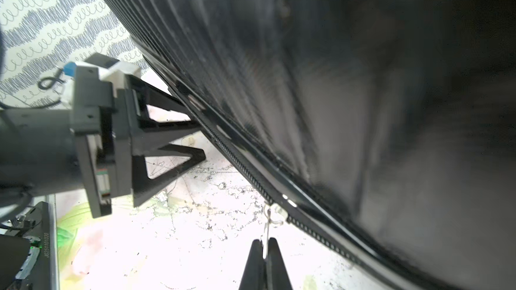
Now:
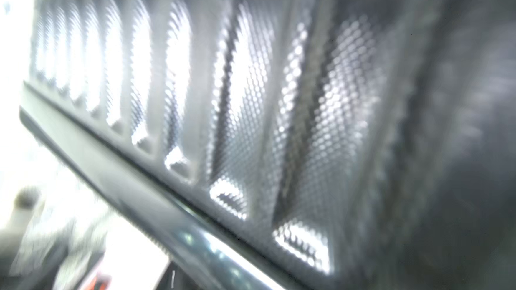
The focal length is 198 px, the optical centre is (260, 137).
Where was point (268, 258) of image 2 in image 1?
moved
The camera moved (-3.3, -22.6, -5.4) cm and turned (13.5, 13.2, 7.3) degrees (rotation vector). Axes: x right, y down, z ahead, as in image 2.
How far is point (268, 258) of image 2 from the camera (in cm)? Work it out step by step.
In image 1: it moved, so can't triangulate
Depth by eye ≈ 9.1 cm
